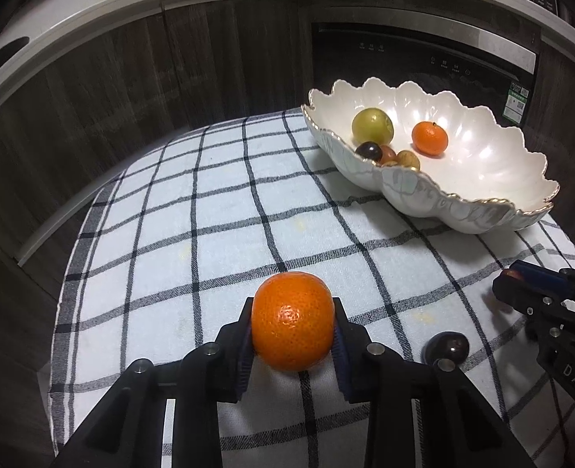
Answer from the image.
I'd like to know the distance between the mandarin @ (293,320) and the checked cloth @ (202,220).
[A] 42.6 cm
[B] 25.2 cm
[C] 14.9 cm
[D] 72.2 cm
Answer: C
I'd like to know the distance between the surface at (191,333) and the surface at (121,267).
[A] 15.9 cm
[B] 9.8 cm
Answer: B
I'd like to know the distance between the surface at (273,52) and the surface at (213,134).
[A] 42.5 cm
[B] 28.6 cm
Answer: A
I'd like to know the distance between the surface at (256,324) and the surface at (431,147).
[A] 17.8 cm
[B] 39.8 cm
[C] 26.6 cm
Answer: C
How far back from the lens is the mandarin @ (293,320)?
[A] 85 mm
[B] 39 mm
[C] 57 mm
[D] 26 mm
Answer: A
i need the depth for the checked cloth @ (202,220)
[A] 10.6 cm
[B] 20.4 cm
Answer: B
